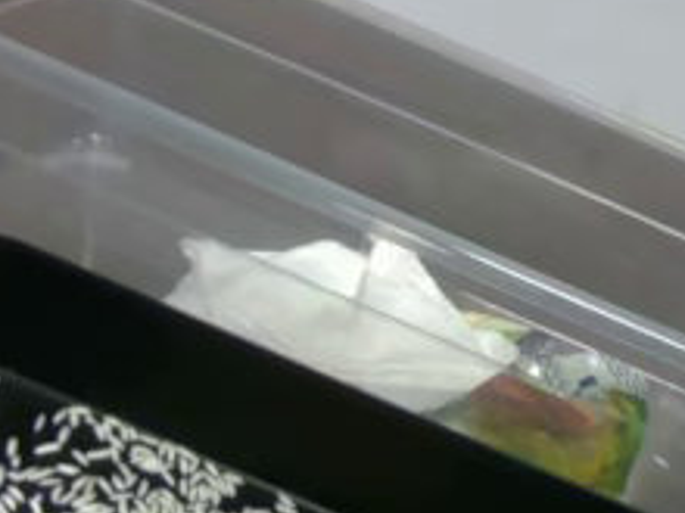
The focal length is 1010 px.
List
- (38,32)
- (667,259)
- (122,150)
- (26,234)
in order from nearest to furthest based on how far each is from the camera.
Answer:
(122,150) → (26,234) → (667,259) → (38,32)

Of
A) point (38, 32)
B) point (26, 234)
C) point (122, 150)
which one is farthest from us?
point (38, 32)

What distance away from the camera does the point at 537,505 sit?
288 mm

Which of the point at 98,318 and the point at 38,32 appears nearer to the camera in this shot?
the point at 98,318

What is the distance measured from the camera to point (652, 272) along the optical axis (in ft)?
1.256

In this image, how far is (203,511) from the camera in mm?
307

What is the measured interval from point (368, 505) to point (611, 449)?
75mm

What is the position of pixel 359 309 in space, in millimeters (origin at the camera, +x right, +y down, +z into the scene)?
(7, 16, 313)

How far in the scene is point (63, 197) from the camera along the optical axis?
1.096 ft

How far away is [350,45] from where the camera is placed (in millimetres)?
406

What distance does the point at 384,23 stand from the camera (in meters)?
0.400

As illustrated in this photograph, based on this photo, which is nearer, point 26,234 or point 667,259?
point 26,234

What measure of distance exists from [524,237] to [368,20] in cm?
10.4

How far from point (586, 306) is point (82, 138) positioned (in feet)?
0.495

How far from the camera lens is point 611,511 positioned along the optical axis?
279 millimetres

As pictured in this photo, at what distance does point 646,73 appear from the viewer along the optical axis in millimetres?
574

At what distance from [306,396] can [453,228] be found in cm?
13.6

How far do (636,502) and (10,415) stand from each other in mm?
188

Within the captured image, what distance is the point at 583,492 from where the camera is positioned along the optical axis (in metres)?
0.280

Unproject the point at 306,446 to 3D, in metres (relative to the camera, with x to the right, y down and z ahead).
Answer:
(-0.009, 0.056, 0.311)

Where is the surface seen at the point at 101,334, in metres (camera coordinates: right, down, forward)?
(-0.068, 0.023, 0.325)

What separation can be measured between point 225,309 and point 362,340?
0.044 meters

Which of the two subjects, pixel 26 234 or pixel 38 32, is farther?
pixel 38 32
